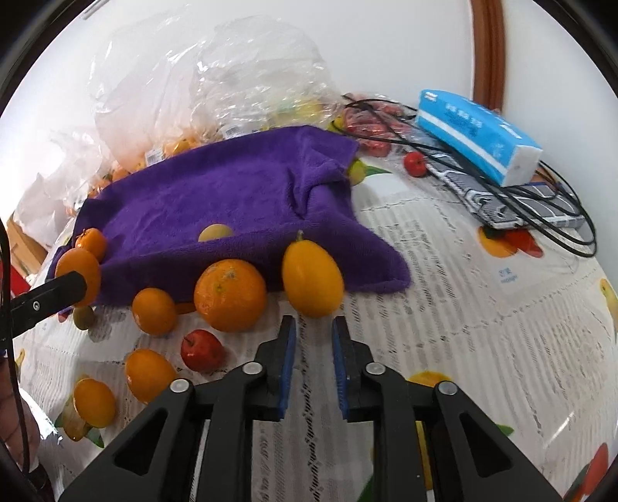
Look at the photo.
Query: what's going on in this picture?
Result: a black two-fingered gripper reaches over a patterned tablecloth scattered with orange and red fruit, with a purple towel, clear plastic bags, a blue box and some black cables behind.
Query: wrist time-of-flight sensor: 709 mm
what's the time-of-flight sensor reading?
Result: it's reading 709 mm.
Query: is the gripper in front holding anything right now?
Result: it doesn't look like it's gripping anything, though a yellow-orange fruit sits just beyond its open fingertips.
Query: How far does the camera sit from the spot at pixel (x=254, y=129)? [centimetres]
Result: ~27.2 cm
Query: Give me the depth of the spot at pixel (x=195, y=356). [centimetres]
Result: ~10.7 cm
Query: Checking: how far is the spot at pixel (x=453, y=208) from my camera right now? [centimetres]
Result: ~18.3 cm
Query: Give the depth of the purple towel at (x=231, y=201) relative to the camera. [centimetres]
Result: ~22.0 cm
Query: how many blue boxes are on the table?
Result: just one
